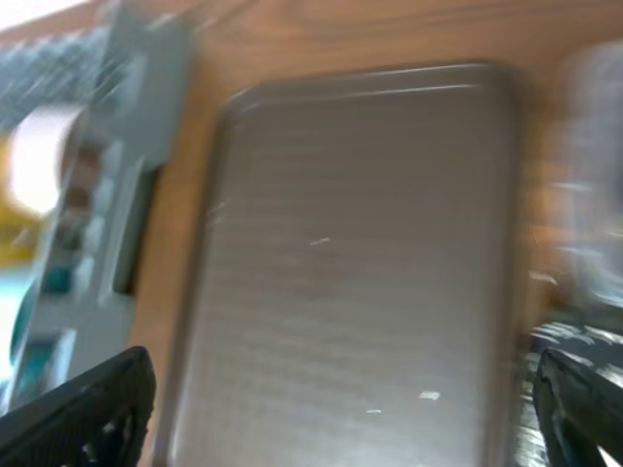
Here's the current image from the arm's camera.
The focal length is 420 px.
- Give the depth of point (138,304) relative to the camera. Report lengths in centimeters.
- 46.2 centimeters
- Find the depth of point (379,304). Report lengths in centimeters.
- 33.2 centimeters
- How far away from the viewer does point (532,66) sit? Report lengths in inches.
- 12.3 inches
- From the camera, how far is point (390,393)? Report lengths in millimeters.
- 315 millimeters
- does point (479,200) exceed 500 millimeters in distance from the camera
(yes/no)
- no
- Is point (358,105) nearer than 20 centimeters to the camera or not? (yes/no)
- no
